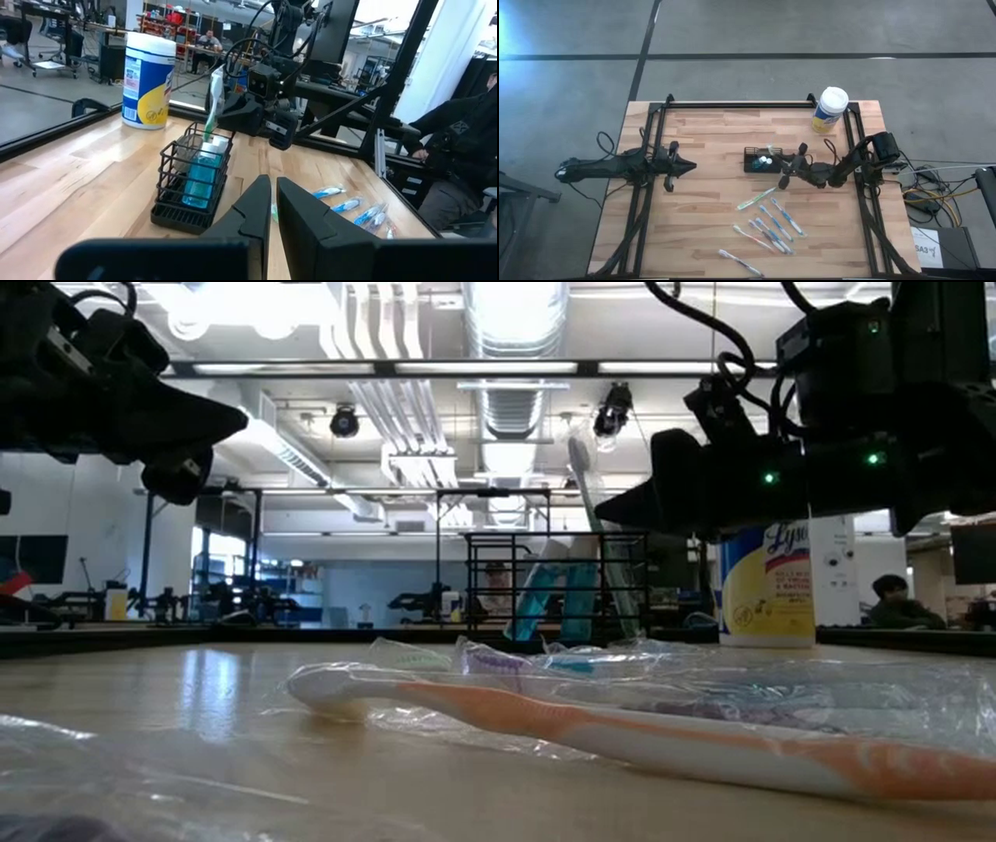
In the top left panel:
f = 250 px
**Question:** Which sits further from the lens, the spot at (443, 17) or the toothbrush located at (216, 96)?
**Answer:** The spot at (443, 17)

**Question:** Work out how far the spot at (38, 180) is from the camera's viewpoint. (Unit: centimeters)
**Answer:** 38 cm

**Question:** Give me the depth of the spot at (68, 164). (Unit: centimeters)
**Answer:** 43 cm

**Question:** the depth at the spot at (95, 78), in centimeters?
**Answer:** 380 cm

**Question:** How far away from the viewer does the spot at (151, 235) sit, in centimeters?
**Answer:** 32 cm

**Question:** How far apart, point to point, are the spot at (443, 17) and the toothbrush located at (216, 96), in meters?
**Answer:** 4.02 m

